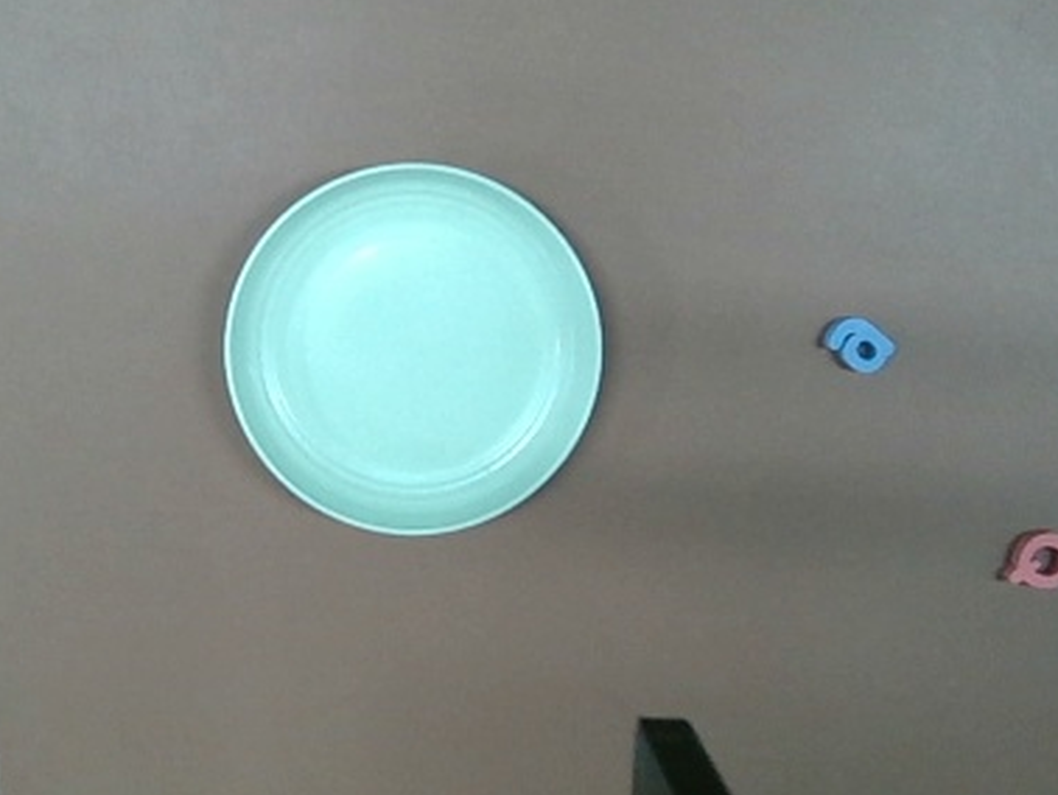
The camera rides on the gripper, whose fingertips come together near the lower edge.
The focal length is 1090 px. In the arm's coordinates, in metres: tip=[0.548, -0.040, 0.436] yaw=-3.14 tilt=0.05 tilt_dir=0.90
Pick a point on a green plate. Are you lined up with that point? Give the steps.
Green plate: at (412, 351)
Going straight down, the gripper lands at: (395, 368)
Error right in the picture ≈ 0.009 m
Error up in the picture ≈ 0.009 m
Picture right, in the arm's axes = (cos(yaw), sin(yaw)) = (cos(-3.14), sin(-3.14)) = (-1.000, -0.002)
Picture up, in the arm's axes = (-sin(yaw), cos(yaw)) = (0.002, -1.000)
Move = error right × picture right + error up × picture up = 0.009 × (-1.000, -0.002) + 0.009 × (0.002, -1.000) = (-0.009, -0.009) m
New position = tip + move = (0.548, -0.040) + (-0.009, -0.009) = (0.539, -0.049) m
Length of the move = √((-0.009)² + (-0.009)²) = 0.013 m
Lined up (within 0.02 m)? 0.013 < 0.02, so yes
